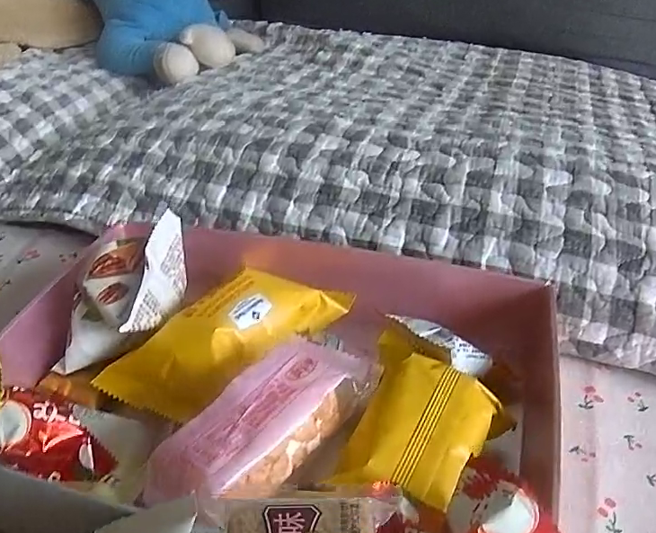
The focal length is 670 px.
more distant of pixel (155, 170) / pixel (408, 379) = pixel (155, 170)
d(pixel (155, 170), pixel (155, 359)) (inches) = 8.3
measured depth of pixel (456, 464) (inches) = 9.5
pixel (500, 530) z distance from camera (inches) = 7.5
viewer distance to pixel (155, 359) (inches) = 11.5
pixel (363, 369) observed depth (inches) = 10.8
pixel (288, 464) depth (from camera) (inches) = 9.5
